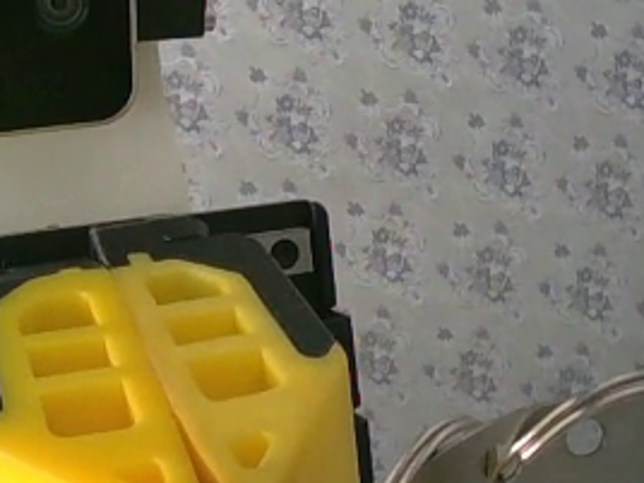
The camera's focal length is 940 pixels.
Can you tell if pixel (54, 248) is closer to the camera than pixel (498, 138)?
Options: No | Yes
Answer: Yes
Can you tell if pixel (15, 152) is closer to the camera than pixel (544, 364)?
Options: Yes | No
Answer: Yes
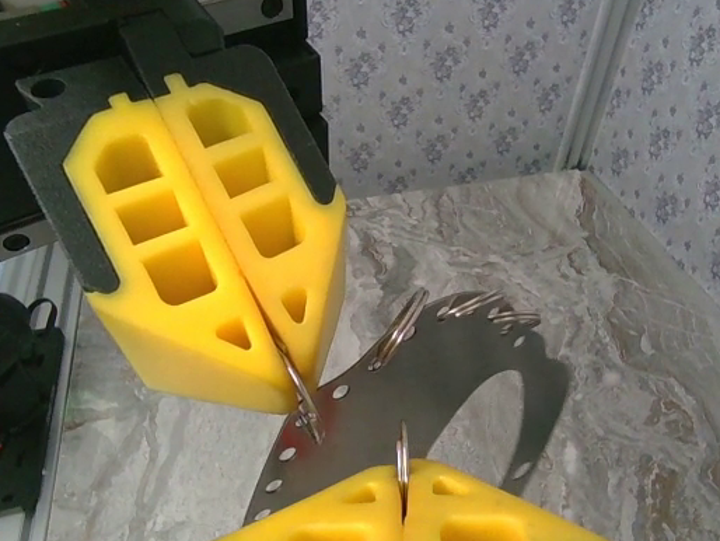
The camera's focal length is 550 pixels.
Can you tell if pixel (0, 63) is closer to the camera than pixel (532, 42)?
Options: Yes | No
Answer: Yes
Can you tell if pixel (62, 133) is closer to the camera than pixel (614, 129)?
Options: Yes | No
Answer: Yes
